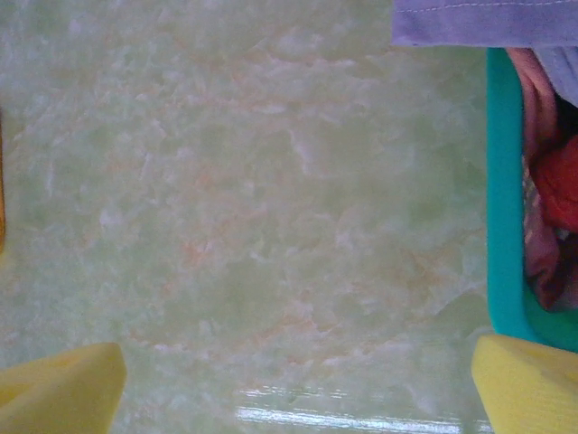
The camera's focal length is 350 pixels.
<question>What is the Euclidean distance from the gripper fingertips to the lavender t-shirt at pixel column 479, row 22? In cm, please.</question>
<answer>It measures 12.9 centimetres.</answer>
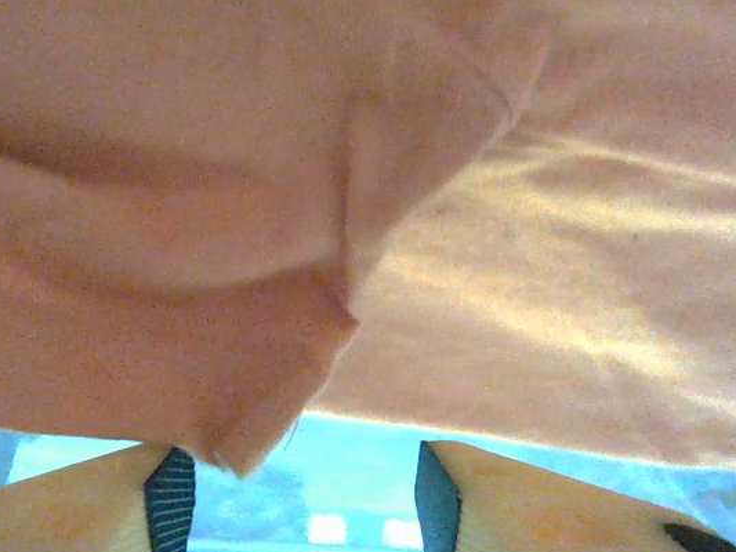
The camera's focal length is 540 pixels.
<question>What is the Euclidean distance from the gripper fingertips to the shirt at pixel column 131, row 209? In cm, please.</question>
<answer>It measures 5.0 centimetres.</answer>
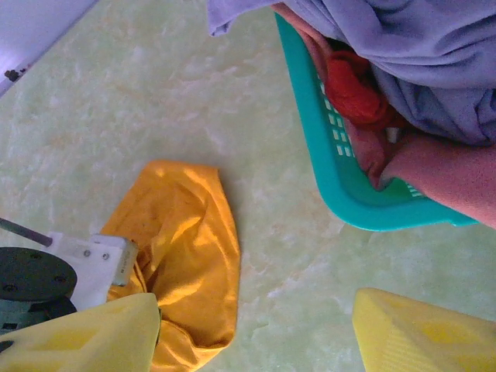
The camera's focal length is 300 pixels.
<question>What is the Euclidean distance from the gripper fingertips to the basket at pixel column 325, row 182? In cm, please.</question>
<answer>It measures 10.1 centimetres.</answer>
